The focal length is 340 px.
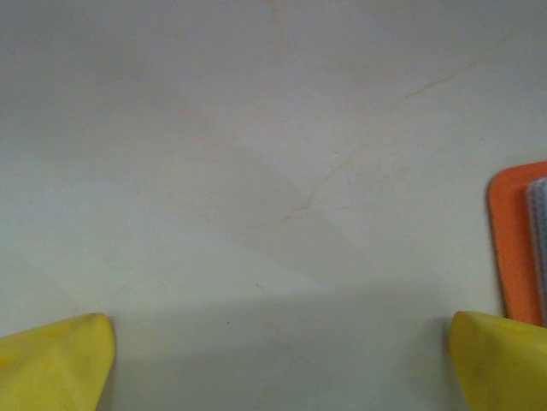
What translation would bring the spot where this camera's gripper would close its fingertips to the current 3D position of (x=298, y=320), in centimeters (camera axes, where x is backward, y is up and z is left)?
(-0.2, 0.2, -0.5)

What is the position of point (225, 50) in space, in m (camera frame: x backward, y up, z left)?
(-0.091, 0.042, 0.013)

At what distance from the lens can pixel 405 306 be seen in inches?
3.79

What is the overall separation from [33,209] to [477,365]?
12.3cm

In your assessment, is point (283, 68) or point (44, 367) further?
point (283, 68)

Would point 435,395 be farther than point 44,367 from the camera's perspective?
Yes

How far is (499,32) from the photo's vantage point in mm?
93

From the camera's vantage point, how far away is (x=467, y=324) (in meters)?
0.09

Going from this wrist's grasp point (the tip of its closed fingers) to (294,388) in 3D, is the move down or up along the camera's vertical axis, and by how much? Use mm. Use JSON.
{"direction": "down", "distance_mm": 18}

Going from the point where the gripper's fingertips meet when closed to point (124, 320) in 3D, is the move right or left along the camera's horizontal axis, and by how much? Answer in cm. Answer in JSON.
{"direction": "left", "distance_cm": 4.4}

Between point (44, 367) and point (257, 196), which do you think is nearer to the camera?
point (44, 367)

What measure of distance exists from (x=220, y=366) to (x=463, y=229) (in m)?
0.08

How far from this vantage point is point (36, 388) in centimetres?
6.7

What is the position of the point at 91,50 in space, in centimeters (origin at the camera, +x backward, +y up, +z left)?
(-9.0, 4.2, 5.0)

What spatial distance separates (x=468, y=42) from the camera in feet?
0.30

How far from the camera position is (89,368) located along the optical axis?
84 millimetres

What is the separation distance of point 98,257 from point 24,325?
0.03 metres

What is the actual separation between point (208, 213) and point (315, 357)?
5.1 centimetres

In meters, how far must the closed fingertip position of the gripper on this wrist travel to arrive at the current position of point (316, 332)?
0.01

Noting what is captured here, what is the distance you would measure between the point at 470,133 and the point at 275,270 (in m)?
0.07

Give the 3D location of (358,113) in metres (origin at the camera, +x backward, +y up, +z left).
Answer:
(-0.093, 0.025, -0.023)

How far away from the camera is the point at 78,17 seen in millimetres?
90

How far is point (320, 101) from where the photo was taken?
93 millimetres

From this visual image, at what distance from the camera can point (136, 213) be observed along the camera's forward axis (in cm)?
9.3

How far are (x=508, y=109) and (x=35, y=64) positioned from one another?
0.13 meters
